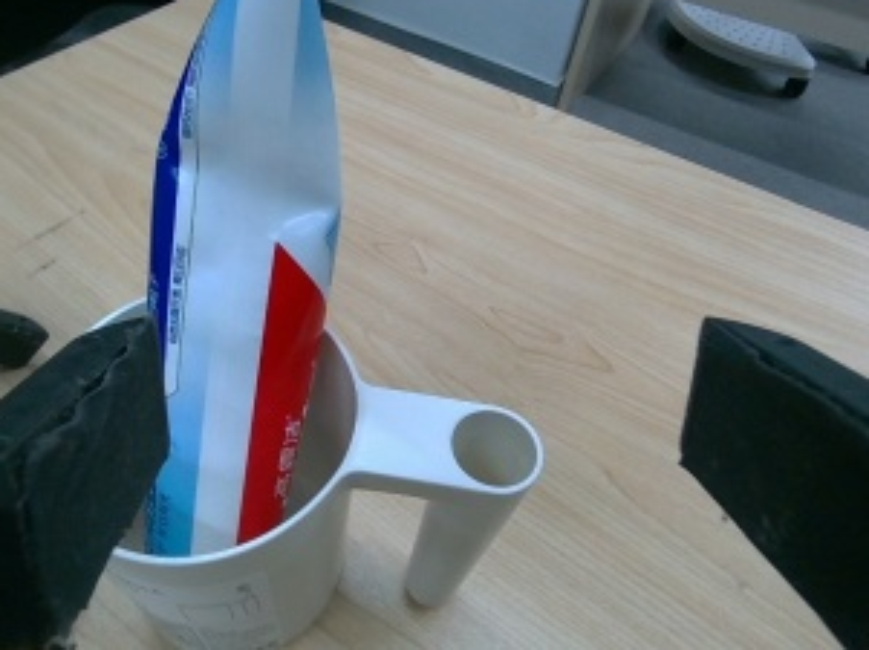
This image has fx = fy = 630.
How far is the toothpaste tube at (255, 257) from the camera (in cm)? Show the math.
Actual size ≈ 4.2 cm
Edge pixels: (150, 252), (332, 262)
Size in pixels = sqrt((332 - 150)^2 + (262 - 252)^2) = 182 px
Distance from the camera = focal length * actual size / size in pixels = 630 * 4.2 / 182 = 14.5 cm
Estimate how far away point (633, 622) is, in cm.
21.0
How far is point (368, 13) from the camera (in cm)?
170.1
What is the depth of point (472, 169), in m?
0.378
